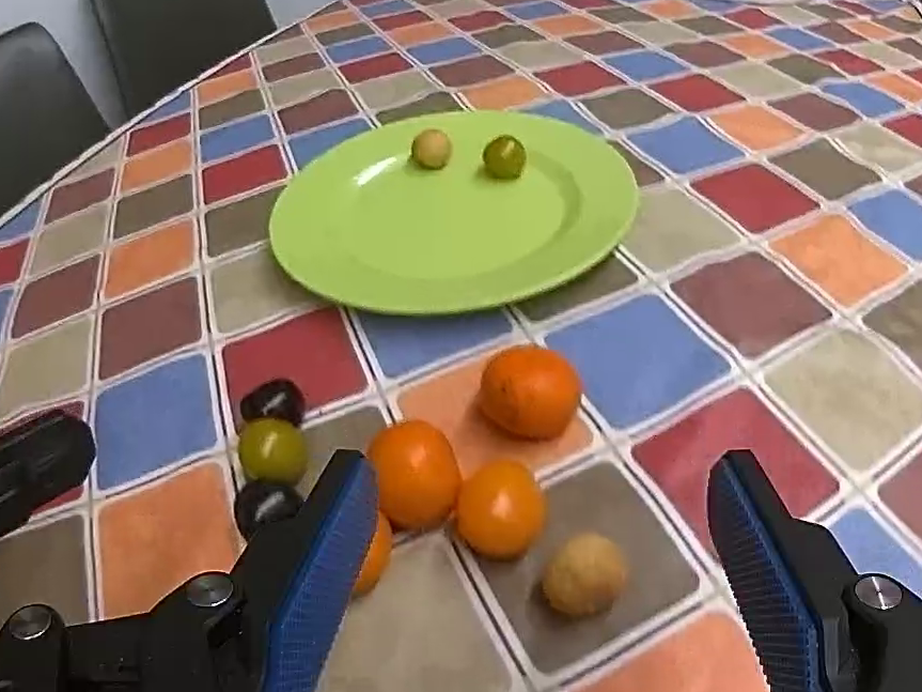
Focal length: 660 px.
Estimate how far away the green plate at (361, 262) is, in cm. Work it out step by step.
Actual span ≈ 21.8 cm
Edge pixels: (268, 238), (637, 187)
Apparent span = √((637 − 268)² + (238 − 187)²) = 373 px
Distance = focal length × actual span ÷ apparent span = 660 × 21.8 ÷ 373 = 38.6 cm
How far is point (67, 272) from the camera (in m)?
0.374
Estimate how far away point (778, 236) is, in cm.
37.9
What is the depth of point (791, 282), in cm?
34.3
